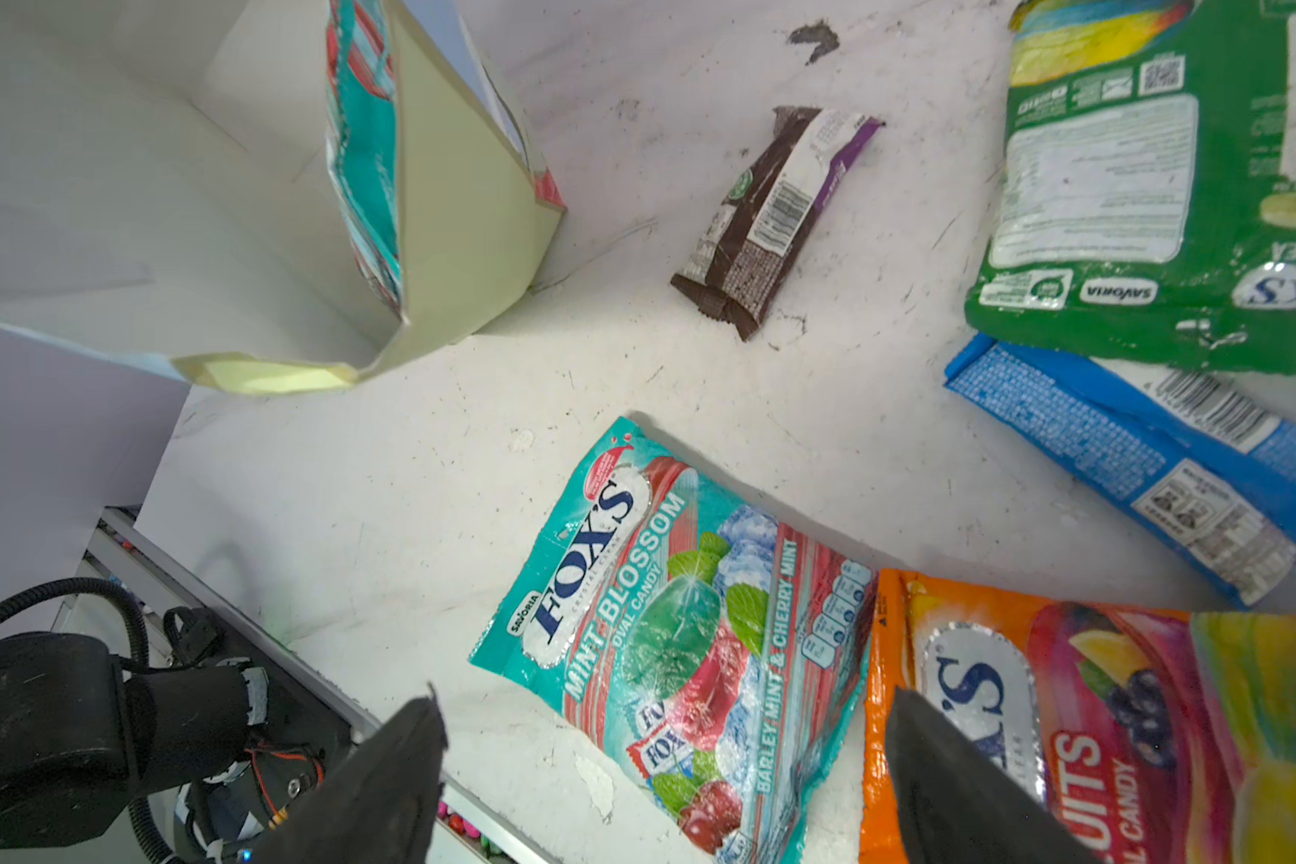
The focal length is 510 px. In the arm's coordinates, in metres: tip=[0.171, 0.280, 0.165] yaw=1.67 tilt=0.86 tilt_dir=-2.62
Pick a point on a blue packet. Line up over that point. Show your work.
Blue packet: pixel (1240, 487)
Where the gripper would land: (789, 651)
Offset right in the image: about 0.148 m
Offset up in the image: about 0.050 m
Image right, in the arm's axes = (cos(yaw), sin(yaw)) = (cos(1.67), sin(1.67)) = (-0.099, 0.995)
Image up, in the arm's axes = (-sin(yaw), cos(yaw)) = (-0.995, -0.099)
Move = offset right * image right + offset up * image up = 0.148 * (-0.099, 0.995) + 0.050 * (-0.995, -0.099) = (-0.064, 0.142) m
New position = tip + move = (0.171, 0.280) + (-0.064, 0.142) = (0.107, 0.422) m
Length of the move = sqrt((-0.064)^2 + 0.142^2) = 0.156 m
Already lined up (within 0.02 m)? 0.156 >= 0.02, so no
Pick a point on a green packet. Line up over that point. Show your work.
Green packet: pixel (1194, 238)
Where the gripper would land: (789, 651)
Offset right in the image: about 0.152 m
Offset up in the image: about 0.130 m
Image right, in the arm's axes = (cos(yaw), sin(yaw)) = (cos(1.67), sin(1.67)) = (-0.099, 0.995)
Image up, in the arm's axes = (-sin(yaw), cos(yaw)) = (-0.995, -0.099)
Move = offset right * image right + offset up * image up = 0.152 * (-0.099, 0.995) + 0.130 * (-0.995, -0.099) = (-0.144, 0.138) m
New position = tip + move = (0.171, 0.280) + (-0.144, 0.138) = (0.027, 0.418) m
Length of the move = sqrt((-0.144)^2 + 0.138^2) = 0.199 m
Already lined up (within 0.02 m)? 0.199 >= 0.02, so no
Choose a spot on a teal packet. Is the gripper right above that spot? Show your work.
Teal packet: pixel (678, 623)
Where the gripper would land: (789, 651)
Offset right in the image: about -0.044 m
Offset up in the image: about 0.009 m
Image right, in the arm's axes = (cos(yaw), sin(yaw)) = (cos(1.67), sin(1.67)) = (-0.099, 0.995)
Image up, in the arm's axes = (-sin(yaw), cos(yaw)) = (-0.995, -0.099)
Move = offset right * image right + offset up * image up = -0.044 * (-0.099, 0.995) + 0.009 * (-0.995, -0.099) = (-0.005, -0.045) m
New position = tip + move = (0.171, 0.280) + (-0.005, -0.045) = (0.166, 0.235) m
Length of the move = sqrt((-0.005)^2 + (-0.045)^2) = 0.045 m
Lined up (within 0.02 m)? 0.045 >= 0.02, so no
